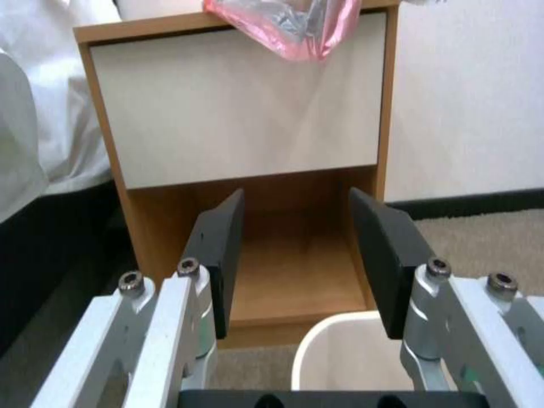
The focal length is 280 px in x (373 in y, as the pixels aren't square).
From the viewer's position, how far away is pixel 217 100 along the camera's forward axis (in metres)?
0.360

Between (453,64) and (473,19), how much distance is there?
0.073 m

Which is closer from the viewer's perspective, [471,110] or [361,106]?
[361,106]

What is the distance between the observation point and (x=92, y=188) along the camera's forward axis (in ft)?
1.549

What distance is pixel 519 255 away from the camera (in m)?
0.653

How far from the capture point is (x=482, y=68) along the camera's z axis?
0.625 meters

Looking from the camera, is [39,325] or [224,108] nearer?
[224,108]

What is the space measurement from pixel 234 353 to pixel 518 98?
30.18 inches

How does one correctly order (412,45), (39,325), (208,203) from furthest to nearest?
1. (208,203)
2. (412,45)
3. (39,325)

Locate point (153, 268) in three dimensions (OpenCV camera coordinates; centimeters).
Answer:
(-20.7, 8.4, 48.1)

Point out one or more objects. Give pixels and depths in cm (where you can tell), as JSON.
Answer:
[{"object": "garbage bag", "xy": [295, 25], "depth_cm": 25.1}, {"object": "trash can", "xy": [340, 357]}]

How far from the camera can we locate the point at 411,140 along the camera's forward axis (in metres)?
0.698

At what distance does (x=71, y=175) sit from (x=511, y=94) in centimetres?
90.4

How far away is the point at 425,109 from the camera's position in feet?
2.193

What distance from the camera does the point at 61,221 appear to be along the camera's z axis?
1.335ft

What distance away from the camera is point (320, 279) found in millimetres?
566

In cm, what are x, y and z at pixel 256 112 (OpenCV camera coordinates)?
(-2.0, -8.9, 36.1)

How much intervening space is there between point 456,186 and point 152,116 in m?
0.743
